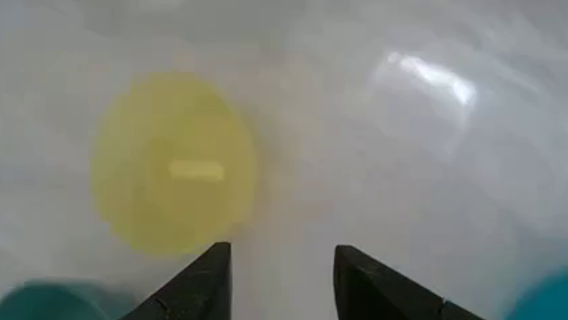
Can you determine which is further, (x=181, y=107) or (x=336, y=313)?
(x=181, y=107)

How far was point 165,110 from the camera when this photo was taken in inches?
12.85

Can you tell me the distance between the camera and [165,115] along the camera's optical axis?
1.068ft

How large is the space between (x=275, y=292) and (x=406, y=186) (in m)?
0.109

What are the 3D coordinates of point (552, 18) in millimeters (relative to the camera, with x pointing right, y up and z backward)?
(147, 77, -258)

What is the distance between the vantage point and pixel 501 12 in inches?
10.49

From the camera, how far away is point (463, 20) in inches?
10.74

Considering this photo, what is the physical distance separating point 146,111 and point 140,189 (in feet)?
0.197

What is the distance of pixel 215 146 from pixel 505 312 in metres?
0.206

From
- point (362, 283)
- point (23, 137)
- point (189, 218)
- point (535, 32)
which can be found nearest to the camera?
point (362, 283)

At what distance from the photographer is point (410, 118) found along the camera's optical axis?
27.5 centimetres

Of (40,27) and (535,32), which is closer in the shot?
(535,32)

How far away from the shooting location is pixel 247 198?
301 mm

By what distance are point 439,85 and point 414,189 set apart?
64 millimetres

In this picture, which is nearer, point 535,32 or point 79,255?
point 535,32

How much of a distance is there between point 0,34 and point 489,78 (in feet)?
1.379

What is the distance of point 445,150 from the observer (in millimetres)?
267

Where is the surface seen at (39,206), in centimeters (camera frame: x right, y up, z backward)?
(-21.7, -4.1, -36.6)

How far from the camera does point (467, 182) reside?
0.857 ft

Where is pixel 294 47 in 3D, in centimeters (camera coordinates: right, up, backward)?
(0.6, 7.6, -30.5)

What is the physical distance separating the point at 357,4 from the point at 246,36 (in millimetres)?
79

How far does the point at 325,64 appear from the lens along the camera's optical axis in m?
0.296

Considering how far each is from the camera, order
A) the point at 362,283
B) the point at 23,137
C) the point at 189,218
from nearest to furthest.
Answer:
the point at 362,283
the point at 189,218
the point at 23,137
